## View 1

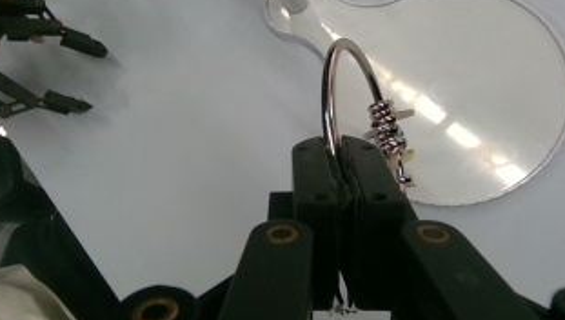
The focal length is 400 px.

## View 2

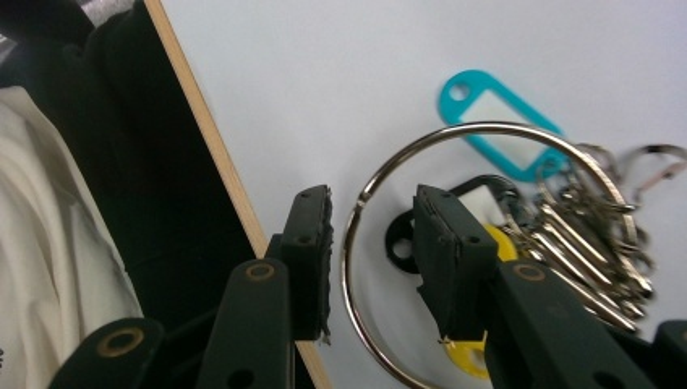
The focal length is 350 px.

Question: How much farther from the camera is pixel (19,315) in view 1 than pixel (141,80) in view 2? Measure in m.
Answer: 0.195 m

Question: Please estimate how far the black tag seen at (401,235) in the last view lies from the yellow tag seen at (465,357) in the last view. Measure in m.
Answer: 0.043 m

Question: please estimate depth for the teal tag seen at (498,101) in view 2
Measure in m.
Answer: 0.123 m

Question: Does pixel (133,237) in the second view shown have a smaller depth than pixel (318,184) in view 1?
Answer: no

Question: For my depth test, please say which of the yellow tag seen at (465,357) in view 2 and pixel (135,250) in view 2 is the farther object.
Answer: pixel (135,250) in view 2

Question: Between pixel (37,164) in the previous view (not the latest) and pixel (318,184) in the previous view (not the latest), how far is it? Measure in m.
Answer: 0.434 m

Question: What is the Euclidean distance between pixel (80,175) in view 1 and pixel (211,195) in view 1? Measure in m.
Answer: 0.151 m

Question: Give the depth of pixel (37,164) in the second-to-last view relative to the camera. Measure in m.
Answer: 0.428 m

